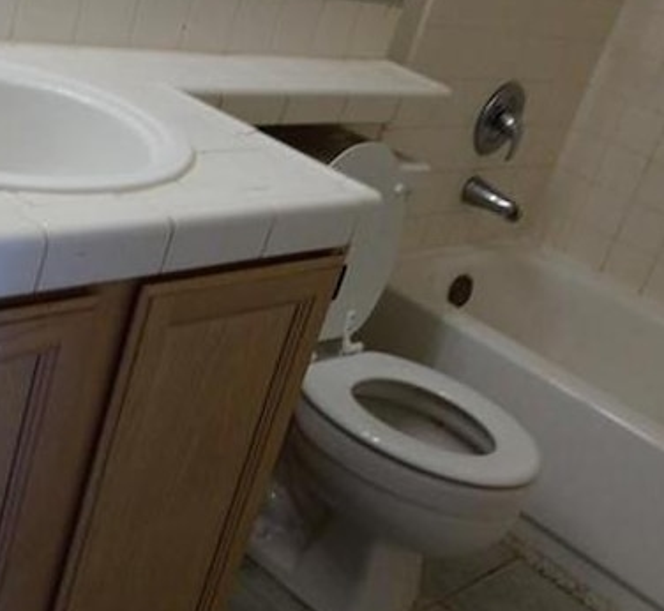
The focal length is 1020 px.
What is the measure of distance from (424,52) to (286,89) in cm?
50

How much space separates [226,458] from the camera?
1.25 meters

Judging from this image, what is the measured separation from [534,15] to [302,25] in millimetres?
659

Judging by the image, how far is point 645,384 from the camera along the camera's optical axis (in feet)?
8.33

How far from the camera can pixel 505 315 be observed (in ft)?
8.64

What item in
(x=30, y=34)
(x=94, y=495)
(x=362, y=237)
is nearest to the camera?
(x=94, y=495)

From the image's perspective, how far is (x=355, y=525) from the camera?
1775 millimetres

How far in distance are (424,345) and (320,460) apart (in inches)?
23.6

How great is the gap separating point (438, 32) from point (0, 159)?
1.03 m

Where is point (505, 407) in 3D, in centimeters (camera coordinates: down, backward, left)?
(21, -216, -36)

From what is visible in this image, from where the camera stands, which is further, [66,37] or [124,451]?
[66,37]

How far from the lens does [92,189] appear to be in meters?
0.99

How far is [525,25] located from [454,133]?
28cm

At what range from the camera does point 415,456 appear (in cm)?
160

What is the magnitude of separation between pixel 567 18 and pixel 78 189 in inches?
65.6

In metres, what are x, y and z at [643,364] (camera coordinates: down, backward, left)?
(0.14, -2.54, -0.76)

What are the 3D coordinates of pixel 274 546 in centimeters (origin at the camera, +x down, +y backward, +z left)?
(44, -190, 11)

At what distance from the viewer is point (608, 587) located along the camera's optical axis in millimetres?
2096

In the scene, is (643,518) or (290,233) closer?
(290,233)

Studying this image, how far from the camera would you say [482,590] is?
203 centimetres

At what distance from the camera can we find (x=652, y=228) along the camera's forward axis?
8.33ft

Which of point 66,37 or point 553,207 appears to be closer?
point 66,37

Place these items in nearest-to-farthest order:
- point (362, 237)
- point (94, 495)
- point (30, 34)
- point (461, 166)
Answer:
point (94, 495)
point (30, 34)
point (362, 237)
point (461, 166)
